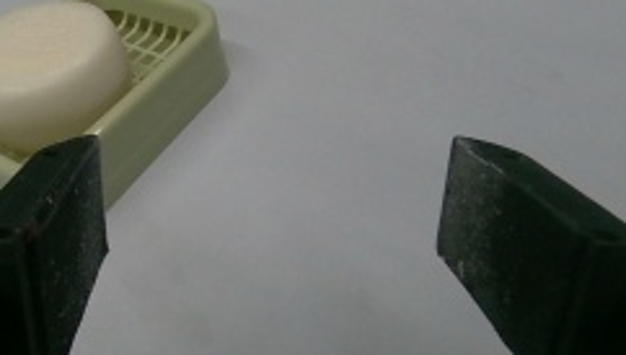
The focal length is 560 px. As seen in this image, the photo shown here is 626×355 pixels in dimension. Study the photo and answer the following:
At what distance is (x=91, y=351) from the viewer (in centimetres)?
18.0

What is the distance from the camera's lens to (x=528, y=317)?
85 millimetres

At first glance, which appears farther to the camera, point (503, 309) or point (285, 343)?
point (285, 343)

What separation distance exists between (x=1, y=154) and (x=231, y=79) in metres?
0.110

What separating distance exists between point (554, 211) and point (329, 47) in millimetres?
214

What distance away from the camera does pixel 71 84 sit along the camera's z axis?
0.640 feet

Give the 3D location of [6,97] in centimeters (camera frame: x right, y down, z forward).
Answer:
(-11.2, -2.9, 19.0)

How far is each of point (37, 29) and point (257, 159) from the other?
0.103 m

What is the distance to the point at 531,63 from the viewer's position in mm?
270

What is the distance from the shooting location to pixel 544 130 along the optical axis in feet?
0.798

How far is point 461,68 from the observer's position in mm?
268

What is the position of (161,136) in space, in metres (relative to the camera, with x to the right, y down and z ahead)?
(-0.064, -0.017, 0.232)

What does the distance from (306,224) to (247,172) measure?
35 mm

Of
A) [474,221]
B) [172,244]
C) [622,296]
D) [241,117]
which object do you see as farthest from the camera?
[241,117]

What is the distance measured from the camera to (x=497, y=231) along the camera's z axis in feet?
0.301

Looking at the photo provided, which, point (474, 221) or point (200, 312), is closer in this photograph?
point (474, 221)

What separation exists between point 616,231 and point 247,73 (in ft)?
0.700

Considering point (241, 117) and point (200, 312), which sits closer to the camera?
point (200, 312)

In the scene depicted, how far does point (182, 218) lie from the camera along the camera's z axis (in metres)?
0.214

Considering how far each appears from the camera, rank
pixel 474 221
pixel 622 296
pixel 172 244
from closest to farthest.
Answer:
pixel 622 296, pixel 474 221, pixel 172 244

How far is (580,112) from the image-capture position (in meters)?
0.250

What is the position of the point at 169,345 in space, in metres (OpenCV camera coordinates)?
(-0.048, 0.055, 0.182)

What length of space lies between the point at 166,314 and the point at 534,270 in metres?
0.137
